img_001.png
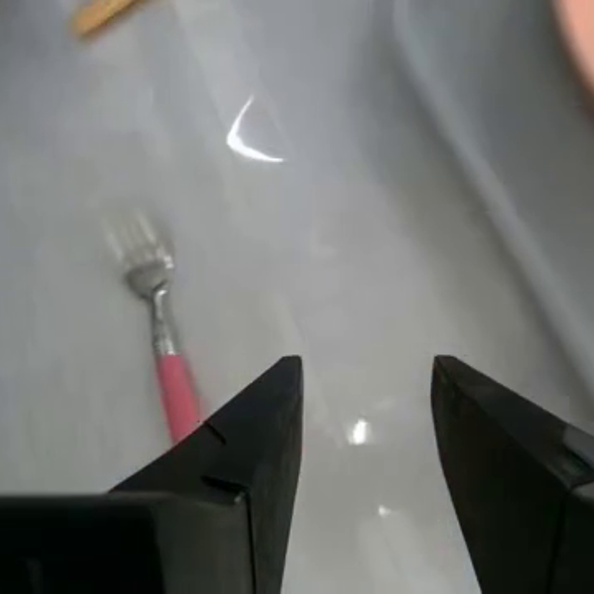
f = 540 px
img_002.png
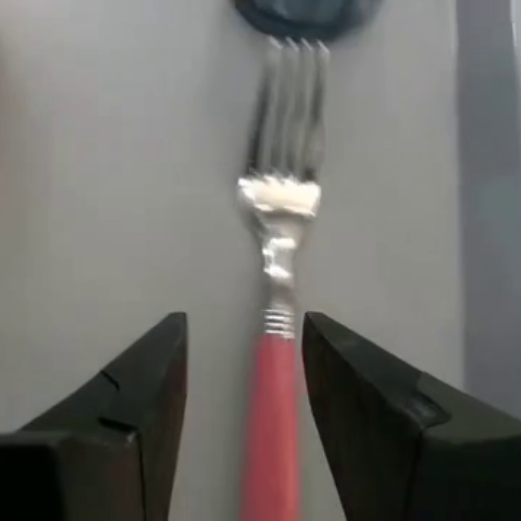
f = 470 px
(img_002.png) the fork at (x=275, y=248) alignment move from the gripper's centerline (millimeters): right 11, then up 3
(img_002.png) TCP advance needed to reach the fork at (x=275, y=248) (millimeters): 55
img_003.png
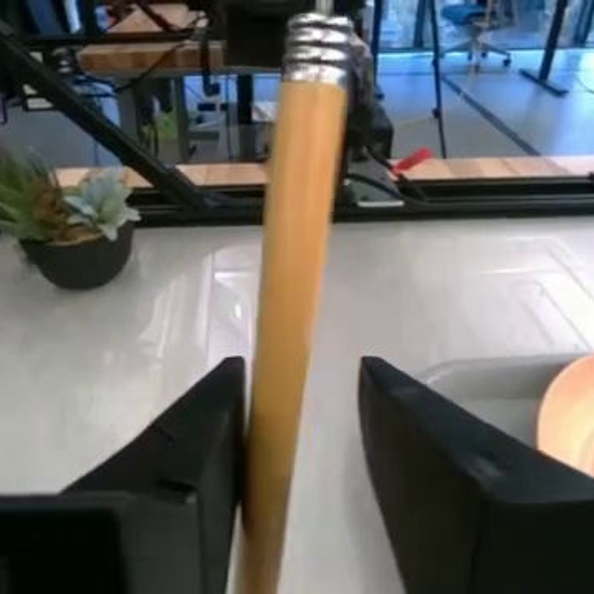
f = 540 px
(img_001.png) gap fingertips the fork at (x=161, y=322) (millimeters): 190
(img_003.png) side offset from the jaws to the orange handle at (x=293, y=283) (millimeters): left 6
